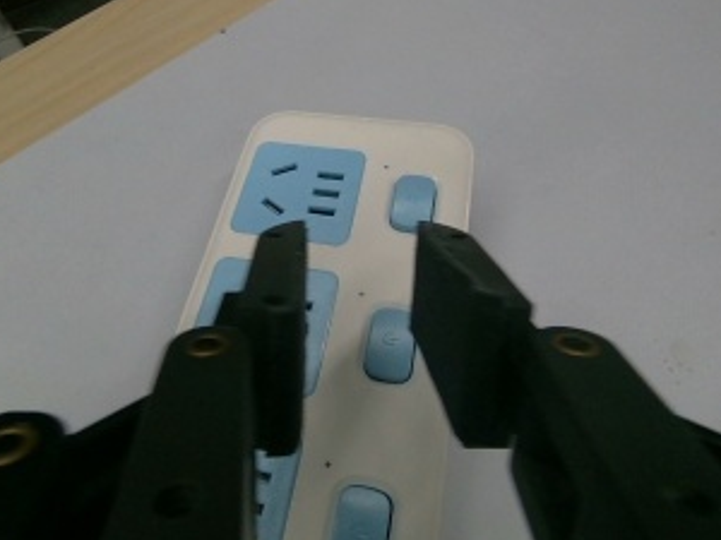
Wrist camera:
Operator: The power strip located at column 361, row 176 is how far from the camera?
Robot: about 6.0 inches
Operator: How wide does the small blue switch located at column 414, row 195 measure?
Robot: about 0.5 inches
Operator: Let me know the depth of the small blue switch located at column 414, row 195.
Robot: about 5.7 inches
Operator: How long would a straight line from the power strip located at column 361, row 176 to the small blue switch located at column 414, row 195 be?
Robot: about 0.7 inches
